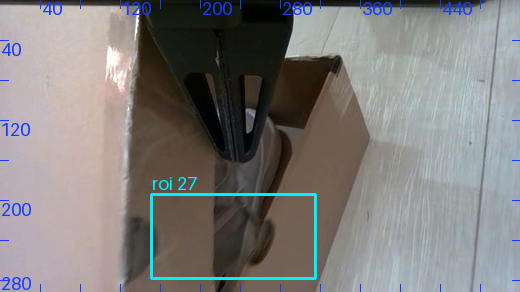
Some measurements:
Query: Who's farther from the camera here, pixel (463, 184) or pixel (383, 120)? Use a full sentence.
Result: Given pixel (463, 184) and pixel (383, 120), the farther one from the lens is pixel (383, 120).
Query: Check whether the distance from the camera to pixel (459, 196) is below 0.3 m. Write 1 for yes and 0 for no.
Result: 1
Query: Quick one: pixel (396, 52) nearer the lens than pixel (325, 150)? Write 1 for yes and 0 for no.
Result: 0
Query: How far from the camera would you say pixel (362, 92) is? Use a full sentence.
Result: The range from the camera to pixel (362, 92) is 0.342 m.
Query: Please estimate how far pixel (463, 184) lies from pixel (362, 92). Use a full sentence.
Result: Going straight from pixel (463, 184) to pixel (362, 92) covers 0.155 m.
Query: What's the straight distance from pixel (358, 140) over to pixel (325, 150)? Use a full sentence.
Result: Going straight from pixel (358, 140) to pixel (325, 150) covers 0.072 m.
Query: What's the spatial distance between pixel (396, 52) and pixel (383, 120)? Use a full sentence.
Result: Taking depth into account, pixel (396, 52) and pixel (383, 120) are 0.107 m apart.
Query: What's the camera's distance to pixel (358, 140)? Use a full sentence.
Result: The distance from the camera to pixel (358, 140) is 0.282 m.
